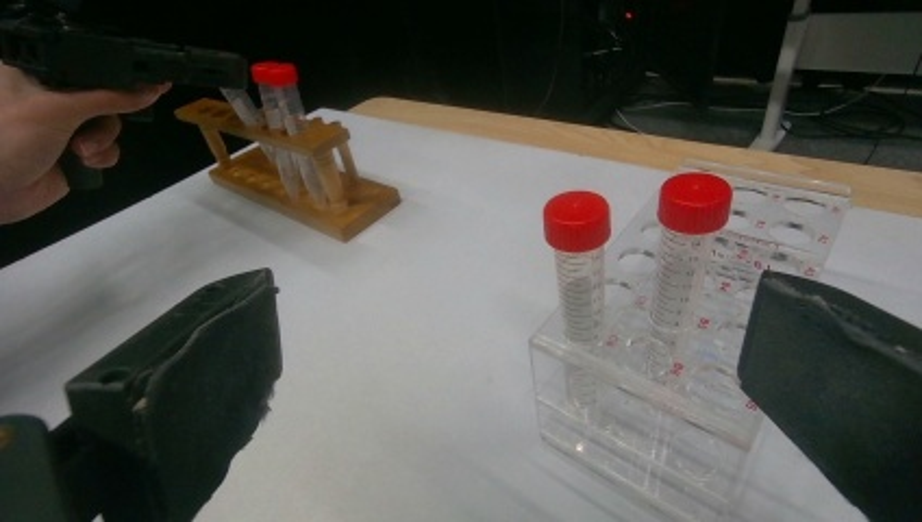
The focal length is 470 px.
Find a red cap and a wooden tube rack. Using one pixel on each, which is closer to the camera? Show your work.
Red cap: at (577, 222), depth ~ 14.3 cm
Wooden tube rack: at (357, 201), depth ~ 40.7 cm
Compare the depths: 14.3 < 40.7
Closer to the camera: red cap
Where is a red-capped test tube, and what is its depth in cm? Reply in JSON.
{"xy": [696, 192], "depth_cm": 14.5}
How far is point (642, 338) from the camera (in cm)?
17.5
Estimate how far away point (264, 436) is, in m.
0.255
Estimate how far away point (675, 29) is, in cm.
165.8
